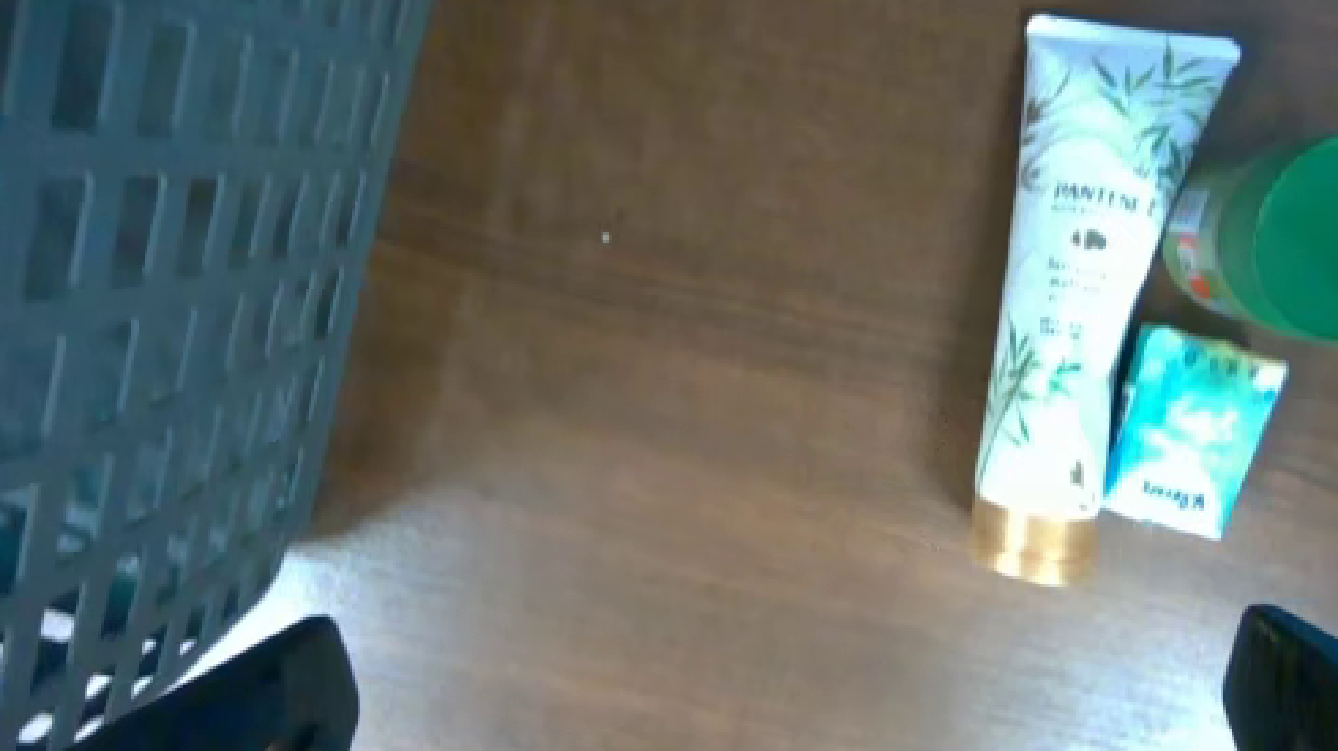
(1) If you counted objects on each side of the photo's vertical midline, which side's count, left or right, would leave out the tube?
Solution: left
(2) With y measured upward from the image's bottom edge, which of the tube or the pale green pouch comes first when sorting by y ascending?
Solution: the pale green pouch
